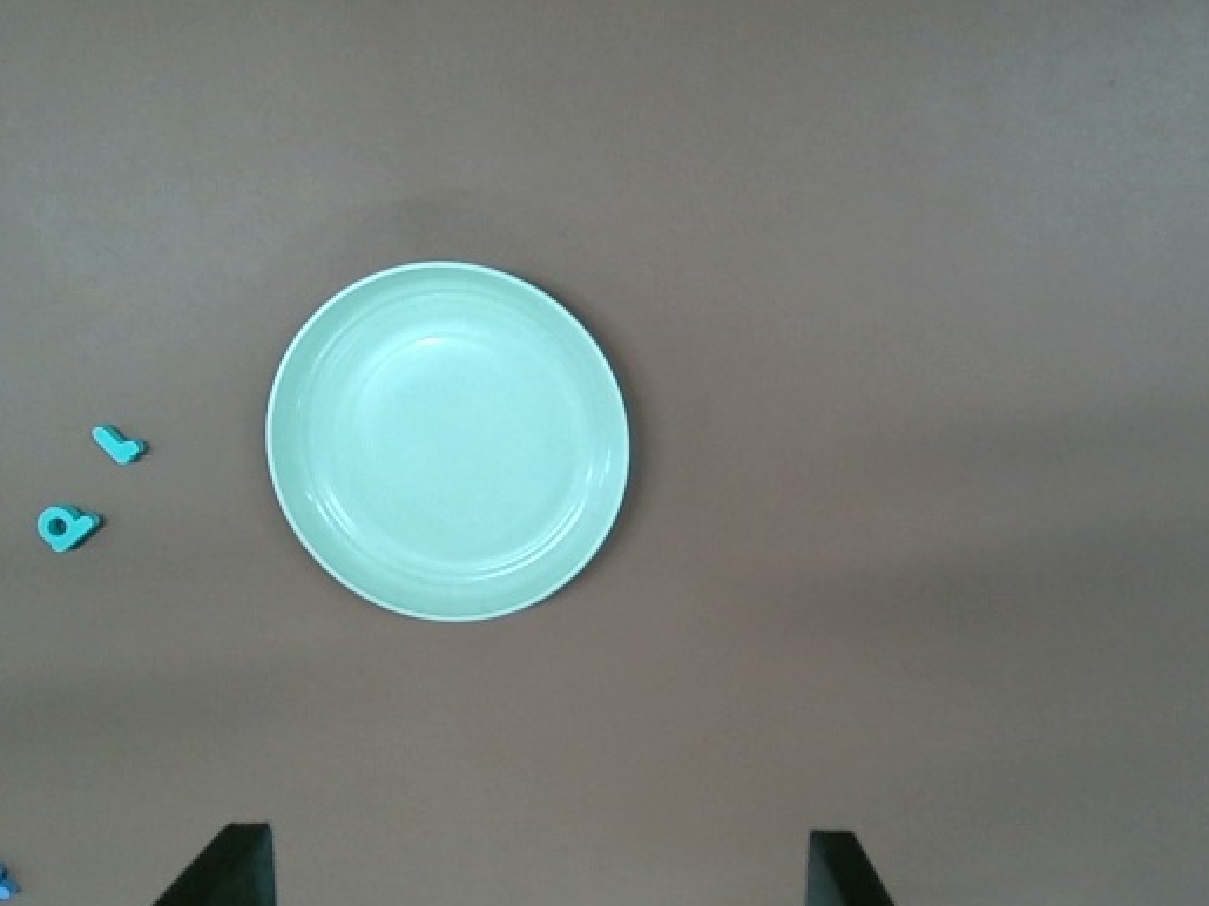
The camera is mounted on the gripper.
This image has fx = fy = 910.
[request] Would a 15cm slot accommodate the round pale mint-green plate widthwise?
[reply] No
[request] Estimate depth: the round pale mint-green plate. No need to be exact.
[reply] It's about 52cm away.
